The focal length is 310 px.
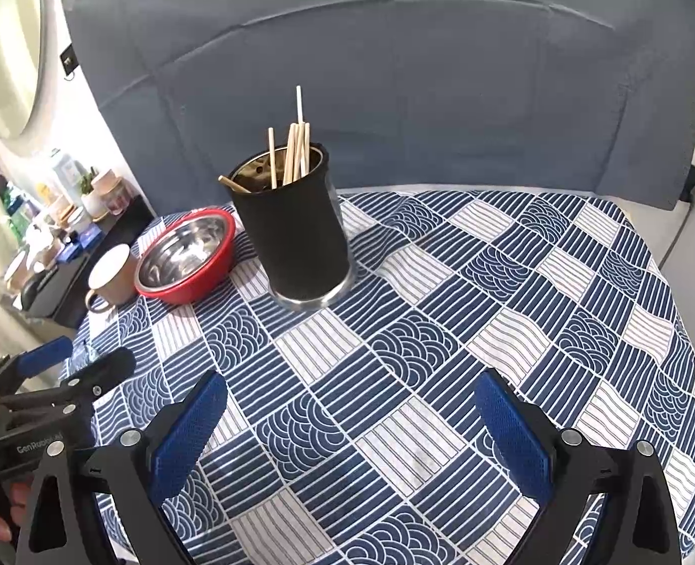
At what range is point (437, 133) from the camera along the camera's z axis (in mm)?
415

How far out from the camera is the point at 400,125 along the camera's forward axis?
416 mm

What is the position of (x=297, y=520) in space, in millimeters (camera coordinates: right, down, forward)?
(-44, 213, 215)

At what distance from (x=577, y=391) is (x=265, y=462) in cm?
32.3

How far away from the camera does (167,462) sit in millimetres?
66

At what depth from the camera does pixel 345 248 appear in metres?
0.356

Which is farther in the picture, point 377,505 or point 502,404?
point 377,505

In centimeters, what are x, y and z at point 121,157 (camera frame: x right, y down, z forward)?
(-50.2, -27.9, 51.1)

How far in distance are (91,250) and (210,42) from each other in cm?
46.6

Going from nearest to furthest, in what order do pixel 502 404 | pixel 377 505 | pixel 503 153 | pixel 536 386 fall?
pixel 502 404 → pixel 377 505 → pixel 536 386 → pixel 503 153

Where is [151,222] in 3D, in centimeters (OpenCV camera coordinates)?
(-46.3, -14.4, 62.0)

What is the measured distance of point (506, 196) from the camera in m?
0.442

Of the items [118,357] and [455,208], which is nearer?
[118,357]

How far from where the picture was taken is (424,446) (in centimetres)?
24.6

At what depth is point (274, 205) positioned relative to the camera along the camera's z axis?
0.892 feet

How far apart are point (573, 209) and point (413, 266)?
0.304 metres

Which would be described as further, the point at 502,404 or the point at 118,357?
the point at 118,357

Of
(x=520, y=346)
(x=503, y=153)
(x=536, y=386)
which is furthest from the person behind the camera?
(x=503, y=153)

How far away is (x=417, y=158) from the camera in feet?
1.497

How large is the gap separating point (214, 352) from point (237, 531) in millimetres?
217

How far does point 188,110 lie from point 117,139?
8.64 inches

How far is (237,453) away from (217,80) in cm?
51.3

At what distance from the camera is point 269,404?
0.298 m
